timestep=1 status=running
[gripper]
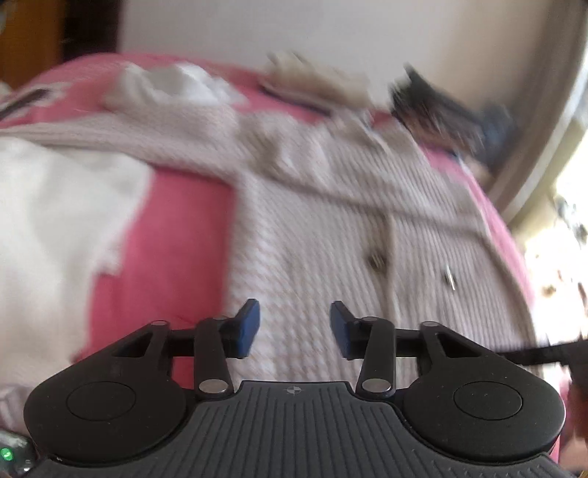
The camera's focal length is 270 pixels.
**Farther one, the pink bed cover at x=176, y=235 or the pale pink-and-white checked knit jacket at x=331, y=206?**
pale pink-and-white checked knit jacket

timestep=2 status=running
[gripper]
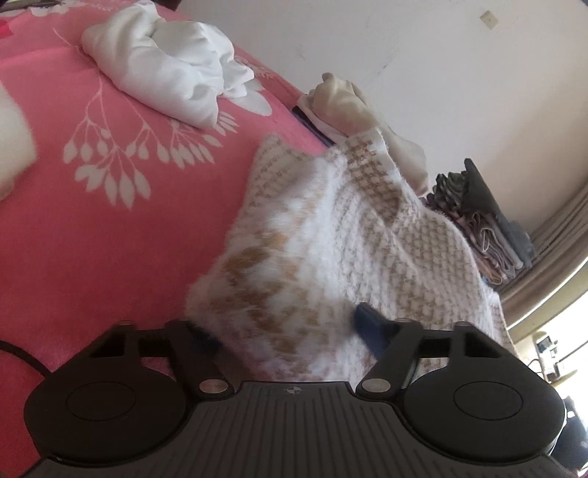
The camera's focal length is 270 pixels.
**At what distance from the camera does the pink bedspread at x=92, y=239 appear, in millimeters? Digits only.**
112

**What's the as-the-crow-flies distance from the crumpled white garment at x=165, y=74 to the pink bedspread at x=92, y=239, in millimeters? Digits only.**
161

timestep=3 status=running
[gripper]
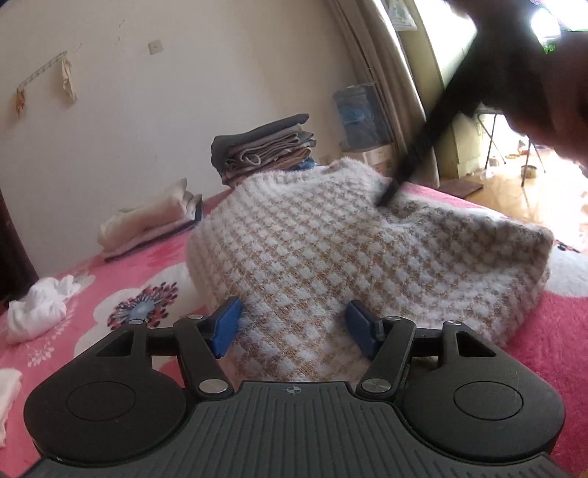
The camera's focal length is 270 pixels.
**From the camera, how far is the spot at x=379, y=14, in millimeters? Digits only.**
1068

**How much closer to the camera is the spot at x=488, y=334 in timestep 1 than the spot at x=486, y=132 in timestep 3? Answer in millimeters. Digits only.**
1178

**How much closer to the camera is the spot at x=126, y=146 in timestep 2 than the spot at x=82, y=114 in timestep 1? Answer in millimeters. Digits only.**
174

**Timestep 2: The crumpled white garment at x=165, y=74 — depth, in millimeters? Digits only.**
186

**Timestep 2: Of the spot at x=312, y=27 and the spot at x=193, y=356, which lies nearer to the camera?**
spot at x=193, y=356

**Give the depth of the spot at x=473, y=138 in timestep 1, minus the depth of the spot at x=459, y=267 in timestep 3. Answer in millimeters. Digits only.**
463

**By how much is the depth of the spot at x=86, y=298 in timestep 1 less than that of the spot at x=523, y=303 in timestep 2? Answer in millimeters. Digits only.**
944

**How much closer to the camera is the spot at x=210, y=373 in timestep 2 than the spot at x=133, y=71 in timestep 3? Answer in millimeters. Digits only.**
1082

